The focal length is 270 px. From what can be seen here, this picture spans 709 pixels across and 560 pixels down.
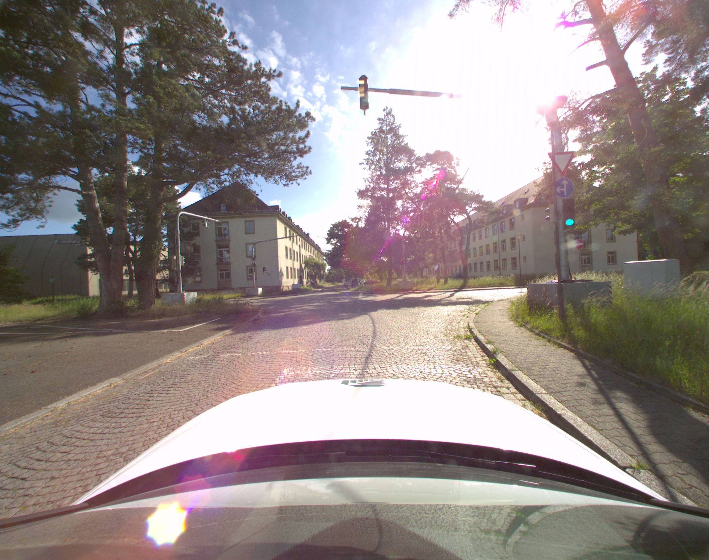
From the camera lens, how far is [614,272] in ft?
32.9

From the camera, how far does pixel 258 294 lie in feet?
101

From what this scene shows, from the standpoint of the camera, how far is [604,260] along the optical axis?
41.8 m

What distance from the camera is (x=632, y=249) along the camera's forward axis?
1651 inches

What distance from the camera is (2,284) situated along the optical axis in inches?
1063

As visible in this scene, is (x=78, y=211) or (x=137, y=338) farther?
(x=78, y=211)

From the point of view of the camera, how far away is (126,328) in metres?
9.29

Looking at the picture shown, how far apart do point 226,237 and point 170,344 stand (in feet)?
138

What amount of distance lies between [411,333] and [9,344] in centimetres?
1103

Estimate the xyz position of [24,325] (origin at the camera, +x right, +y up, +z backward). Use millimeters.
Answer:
(-13486, -1873, -10669)

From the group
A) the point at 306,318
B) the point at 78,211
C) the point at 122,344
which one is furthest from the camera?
the point at 78,211

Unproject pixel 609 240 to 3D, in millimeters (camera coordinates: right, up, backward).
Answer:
(39535, 5904, -41893)

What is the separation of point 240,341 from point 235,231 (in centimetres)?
3780

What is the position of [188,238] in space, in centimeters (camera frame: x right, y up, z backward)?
(-2245, 525, -3478)

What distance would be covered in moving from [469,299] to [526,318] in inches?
373

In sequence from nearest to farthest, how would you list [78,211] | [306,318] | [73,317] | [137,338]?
[137,338]
[306,318]
[73,317]
[78,211]

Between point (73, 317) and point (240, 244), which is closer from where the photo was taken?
point (73, 317)

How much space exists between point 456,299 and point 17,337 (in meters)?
19.1

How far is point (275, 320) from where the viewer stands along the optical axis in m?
10.6

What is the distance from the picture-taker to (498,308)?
449 inches

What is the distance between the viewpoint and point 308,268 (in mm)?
61792

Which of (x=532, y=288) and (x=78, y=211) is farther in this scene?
(x=78, y=211)

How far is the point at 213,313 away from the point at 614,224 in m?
28.6
